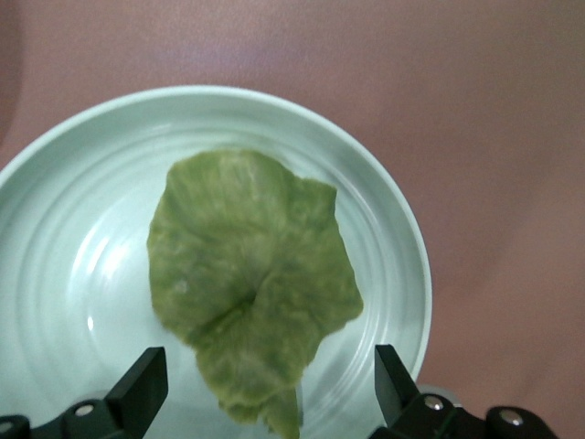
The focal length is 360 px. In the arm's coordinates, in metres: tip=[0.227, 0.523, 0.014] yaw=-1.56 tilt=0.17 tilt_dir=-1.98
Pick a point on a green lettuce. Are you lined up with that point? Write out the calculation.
Green lettuce: at (252, 279)
Going straight down, the gripper lands at: (271, 349)
Error right in the image ~ -0.007 m
Error up in the image ~ 0.035 m
Image right, in the arm's axes = (cos(yaw), sin(yaw)) = (cos(-1.56), sin(-1.56)) = (0.011, -1.000)
Image up, in the arm's axes = (-sin(yaw), cos(yaw)) = (1.000, 0.011)
Move = error right * image right + error up * image up = -0.007 * (0.011, -1.000) + 0.035 * (1.000, 0.011) = (0.035, 0.007) m
New position = tip + move = (0.227, 0.523) + (0.035, 0.007) = (0.262, 0.530) m
Length of the move = sqrt(0.035**2 + 0.007**2) = 0.036 m
Lined up (within 0.02 m)? 0.036 >= 0.02, so no
